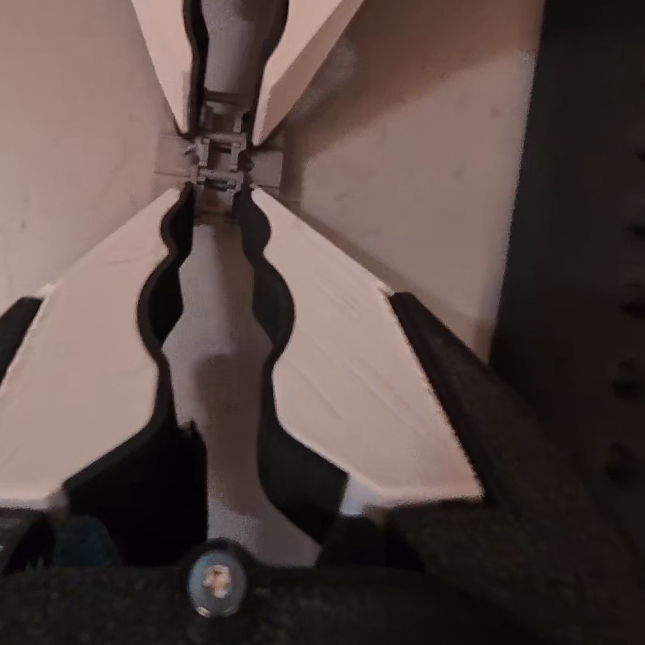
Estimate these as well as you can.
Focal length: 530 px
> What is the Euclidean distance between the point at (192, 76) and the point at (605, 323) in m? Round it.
0.13 m.
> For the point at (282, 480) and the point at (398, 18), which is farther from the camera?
The point at (398, 18).
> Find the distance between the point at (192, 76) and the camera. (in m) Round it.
0.12 m.
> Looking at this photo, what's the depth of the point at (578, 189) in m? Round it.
0.16 m.
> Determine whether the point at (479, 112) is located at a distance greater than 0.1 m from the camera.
Yes.
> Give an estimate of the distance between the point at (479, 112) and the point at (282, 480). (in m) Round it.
0.14 m.
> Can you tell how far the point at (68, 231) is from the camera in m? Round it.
0.16 m.
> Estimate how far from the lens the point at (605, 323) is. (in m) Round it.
0.16 m.
